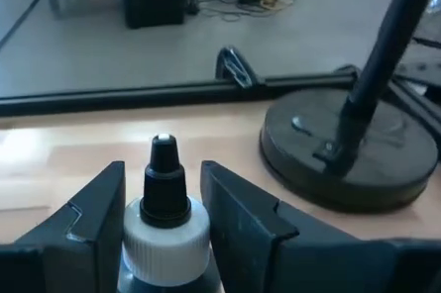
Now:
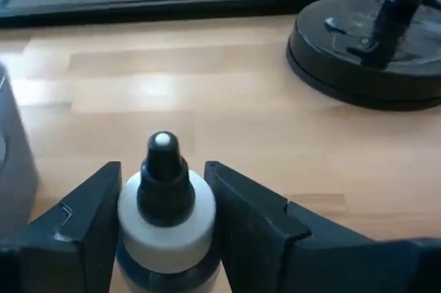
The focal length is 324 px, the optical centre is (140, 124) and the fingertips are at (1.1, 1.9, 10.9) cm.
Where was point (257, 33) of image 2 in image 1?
[232, 122]
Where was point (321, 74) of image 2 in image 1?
[290, 176]
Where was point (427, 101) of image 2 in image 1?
[389, 205]
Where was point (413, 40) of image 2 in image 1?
[373, 142]
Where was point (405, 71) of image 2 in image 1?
[366, 180]
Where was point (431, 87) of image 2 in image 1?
[392, 194]
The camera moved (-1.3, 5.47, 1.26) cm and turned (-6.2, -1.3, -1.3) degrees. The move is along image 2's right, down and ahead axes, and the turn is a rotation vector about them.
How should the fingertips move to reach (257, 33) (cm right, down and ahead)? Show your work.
Match in image 1: (232, 122)
Lens distortion: small
Without the rotation = (232, 122) rotated by (6.2, 1.3, 1.3) degrees = (241, 89)
Shift in y = 89 − 33 = 56 px
Pixels from centre = 89 − 124 = -35 px
Depth = (focal length × move down − pixels from centre × move ahead) ÷ shift = (324 × 5.47 − (-35) × 1.26) ÷ 56 = (1772.28 − (-44.1)) ÷ 56 = 1816.38 ÷ 56 = 32.4 cm
Right of the camera ≈ 11.8 cm
Down from the camera ≈ -9.2 cm
Offset = (right, down, depth) − fingertips = (11.8, -9.2, 32.4) − (1.1, 1.9, 10.9) = (10.7, -11.1, 21.5) cm
Between the fingers? no
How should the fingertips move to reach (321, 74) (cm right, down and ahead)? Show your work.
Match in image 1: (290, 176)
Lens distortion: small
Without the rotation = (290, 176) rotated by (6.2, 1.3, 1.3) degrees = (296, 144)
Shift in y = 144 − 74 = 70 px
Pixels from centre = 144 − 124 = 20 px
Depth = (focal length × move down − pixels from centre × move ahead) ÷ shift = (324 × 5.47 − 20 × 1.26) ÷ 70 = (1772.28 − 25.2) ÷ 70 = 1747.08 ÷ 70 = 25.0 cm
Right of the camera ≈ 14.2 cm
Down from the camera ≈ -3.9 cm
Offset = (right, down, depth) − fingertips = (14.2, -3.9, 25.0) − (1.1, 1.9, 10.9) = (13.1, -5.8, 14.1) cm
Between the fingers? no
